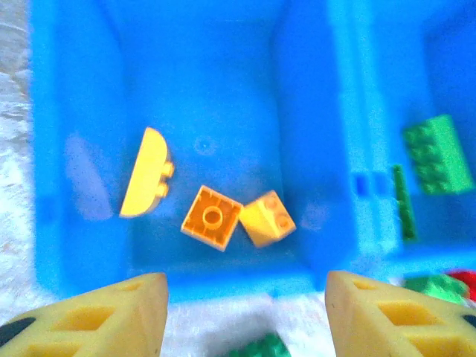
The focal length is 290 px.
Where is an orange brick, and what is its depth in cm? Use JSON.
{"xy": [210, 221], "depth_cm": 20.1}
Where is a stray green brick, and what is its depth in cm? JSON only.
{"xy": [436, 155], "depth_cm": 23.9}
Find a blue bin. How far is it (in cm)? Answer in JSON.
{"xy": [290, 97], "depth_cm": 21.9}
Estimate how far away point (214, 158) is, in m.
0.24
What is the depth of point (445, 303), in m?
0.07
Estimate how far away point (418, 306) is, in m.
0.07
